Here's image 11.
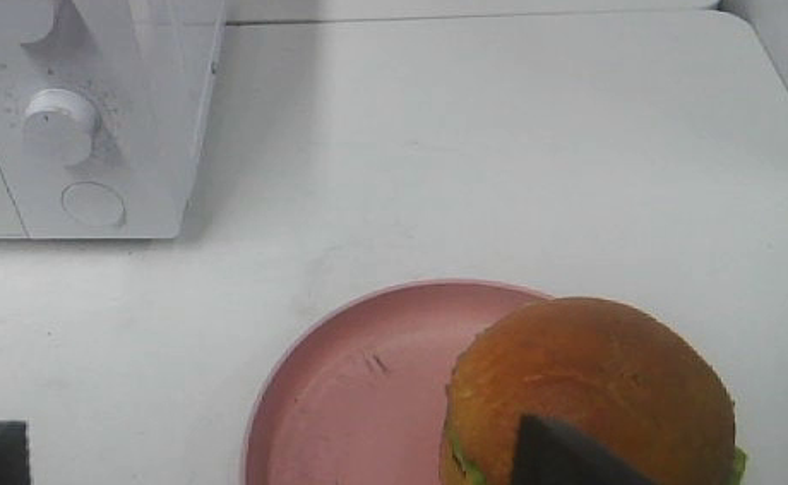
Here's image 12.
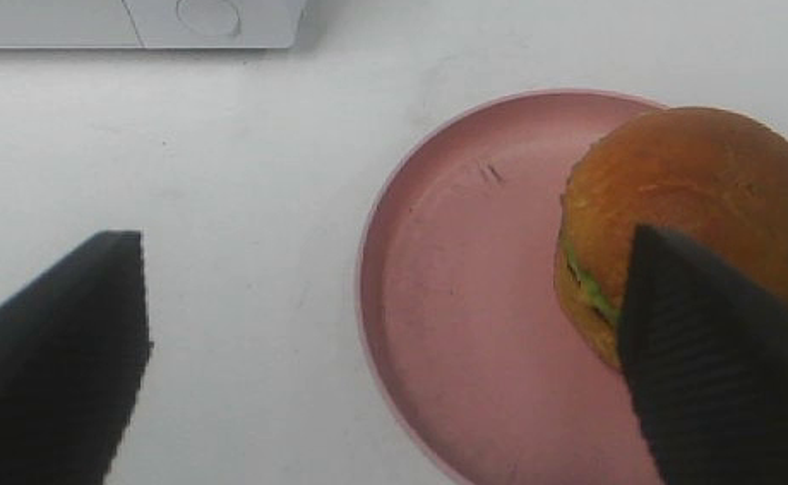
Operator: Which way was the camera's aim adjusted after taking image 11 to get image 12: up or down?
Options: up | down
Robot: down
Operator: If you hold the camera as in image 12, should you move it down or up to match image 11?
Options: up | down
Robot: up
